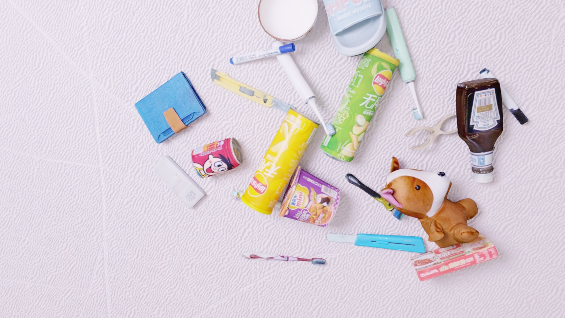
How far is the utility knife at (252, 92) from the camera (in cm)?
84.4
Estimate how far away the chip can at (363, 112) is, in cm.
78.6
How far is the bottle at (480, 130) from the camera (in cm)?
76.5
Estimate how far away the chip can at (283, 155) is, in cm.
81.6
